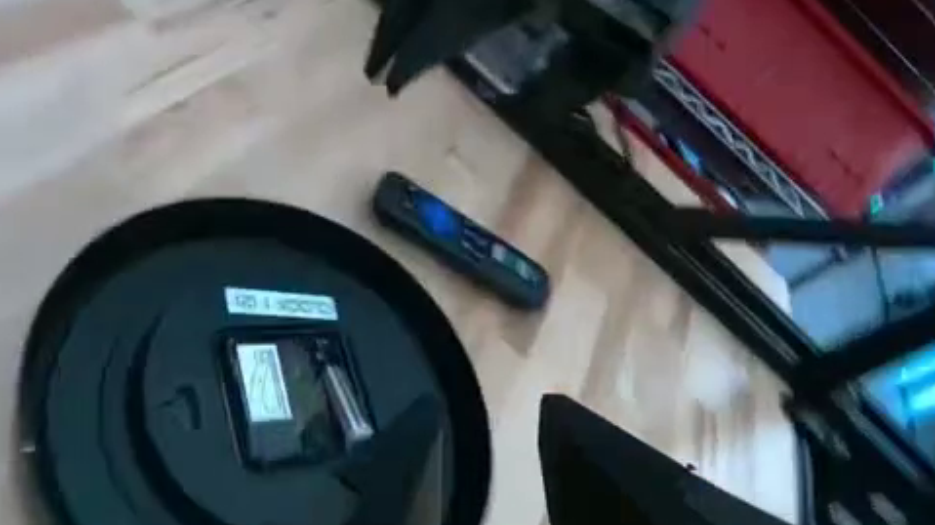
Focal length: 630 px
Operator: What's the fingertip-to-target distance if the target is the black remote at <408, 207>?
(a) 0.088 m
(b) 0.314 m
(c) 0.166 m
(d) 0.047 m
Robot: b
